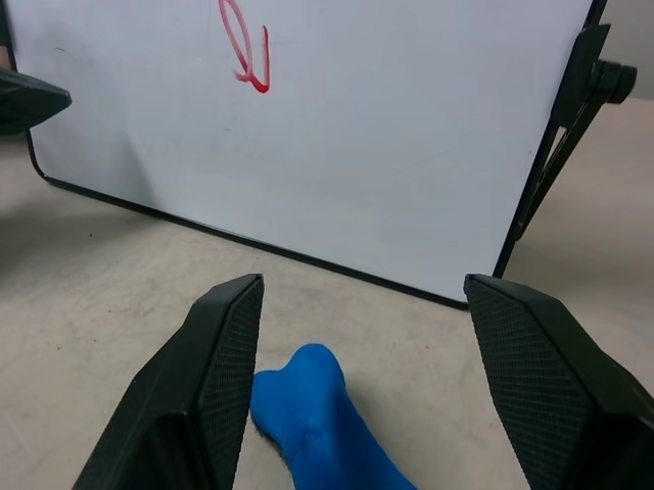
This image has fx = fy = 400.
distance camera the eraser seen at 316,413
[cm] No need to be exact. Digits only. 14
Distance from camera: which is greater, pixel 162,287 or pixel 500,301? pixel 162,287
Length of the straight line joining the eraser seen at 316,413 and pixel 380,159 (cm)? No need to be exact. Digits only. 12
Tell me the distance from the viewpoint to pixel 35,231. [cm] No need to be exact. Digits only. 25
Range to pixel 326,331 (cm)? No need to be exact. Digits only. 20
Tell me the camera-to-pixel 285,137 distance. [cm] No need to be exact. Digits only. 21
